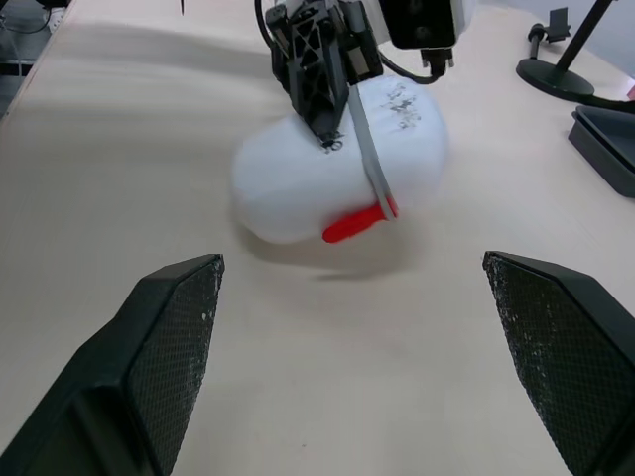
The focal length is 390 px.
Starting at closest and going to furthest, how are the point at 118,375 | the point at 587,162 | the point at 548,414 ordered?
1. the point at 118,375
2. the point at 548,414
3. the point at 587,162

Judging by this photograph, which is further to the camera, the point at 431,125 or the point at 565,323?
the point at 431,125

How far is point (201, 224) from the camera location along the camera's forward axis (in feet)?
0.717

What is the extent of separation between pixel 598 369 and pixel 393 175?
0.128 m

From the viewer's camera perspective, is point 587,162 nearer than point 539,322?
No

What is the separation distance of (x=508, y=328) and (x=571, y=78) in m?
0.556

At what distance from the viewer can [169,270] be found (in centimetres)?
8.4

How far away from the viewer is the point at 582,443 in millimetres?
65

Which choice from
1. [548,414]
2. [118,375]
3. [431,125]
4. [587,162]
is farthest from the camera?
[587,162]

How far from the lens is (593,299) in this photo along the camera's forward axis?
68mm

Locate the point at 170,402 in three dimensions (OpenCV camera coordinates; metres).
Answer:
(-0.027, 0.029, 0.069)

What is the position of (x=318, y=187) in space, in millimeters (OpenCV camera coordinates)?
(0, -24, 183)

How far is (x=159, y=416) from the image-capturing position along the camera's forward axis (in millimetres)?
65

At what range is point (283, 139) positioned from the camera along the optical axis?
19.0 cm

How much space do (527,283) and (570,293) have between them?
0.013 metres

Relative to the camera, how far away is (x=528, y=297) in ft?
0.270

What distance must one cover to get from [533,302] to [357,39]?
169mm

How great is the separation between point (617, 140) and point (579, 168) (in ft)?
0.149

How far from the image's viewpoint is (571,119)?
45.0cm

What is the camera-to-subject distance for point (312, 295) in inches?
7.81

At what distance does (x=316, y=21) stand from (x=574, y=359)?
18.9cm

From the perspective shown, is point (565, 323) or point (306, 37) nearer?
point (565, 323)

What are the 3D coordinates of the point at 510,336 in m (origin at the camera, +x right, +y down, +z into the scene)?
(0.046, 0.023, 0.092)
